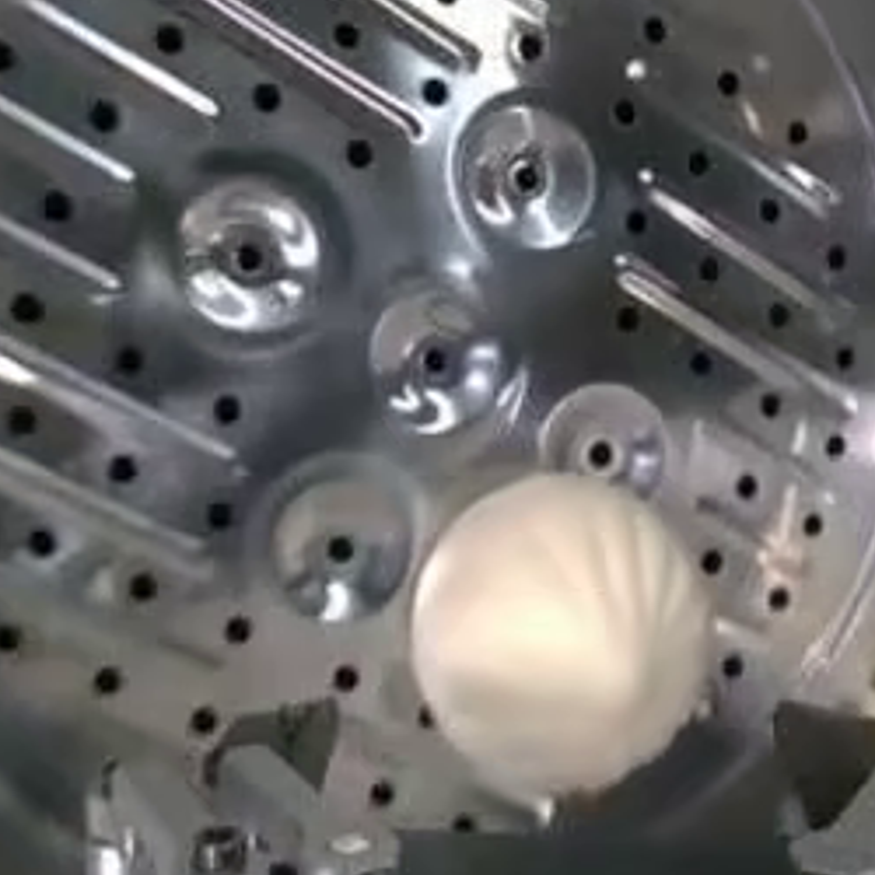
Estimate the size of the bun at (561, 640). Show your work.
Actual size ~ 7.0 cm
Opposite edges: (476, 506), (641, 765)
Size in the image = sqrt((641 - 476)**2 + (765 - 506)**2) = 307 px
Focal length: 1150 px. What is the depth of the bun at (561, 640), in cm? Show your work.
Distance = focal length * actual size / size in the image = 1150 * 7.0 / 307 = 26.2 cm
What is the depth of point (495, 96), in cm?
28.4
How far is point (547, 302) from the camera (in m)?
0.293
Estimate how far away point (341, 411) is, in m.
0.276
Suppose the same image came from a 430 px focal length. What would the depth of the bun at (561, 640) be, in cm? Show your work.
Distance = focal length * actual size / size in the image = 430 * 7.0 / 307 = 9.8 cm
